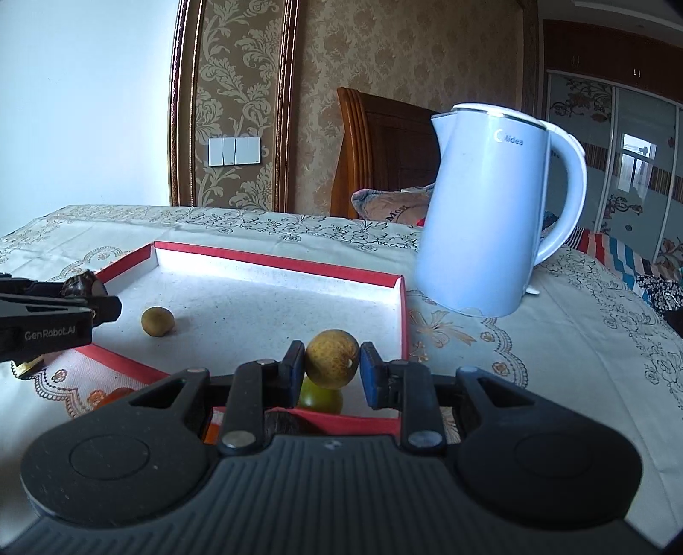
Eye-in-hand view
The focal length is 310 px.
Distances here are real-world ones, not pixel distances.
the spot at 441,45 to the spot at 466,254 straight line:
167.0 cm
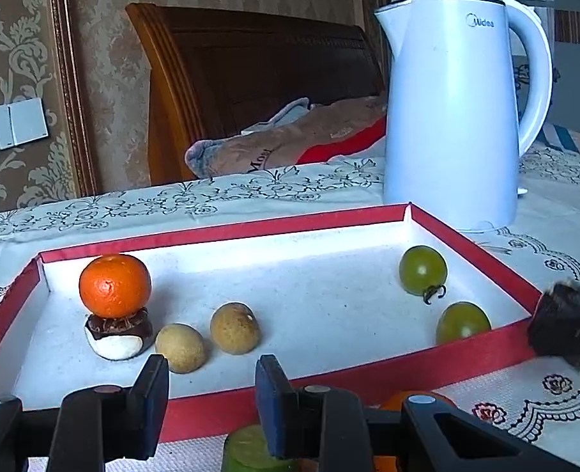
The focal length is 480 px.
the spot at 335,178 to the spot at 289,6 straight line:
159.7 cm
